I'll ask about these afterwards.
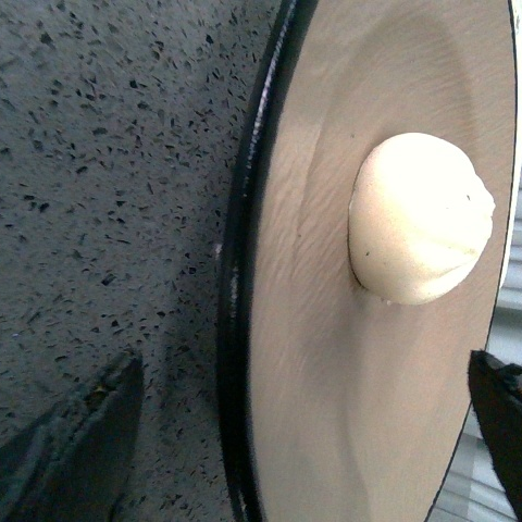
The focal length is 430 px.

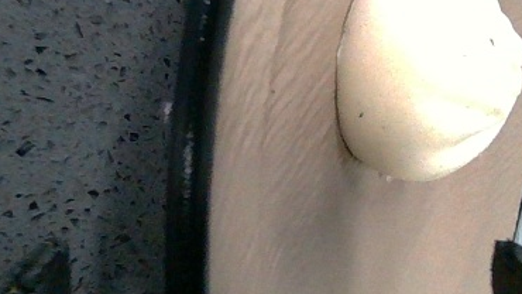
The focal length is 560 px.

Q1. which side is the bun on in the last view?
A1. Right

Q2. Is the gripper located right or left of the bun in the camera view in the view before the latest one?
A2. Left

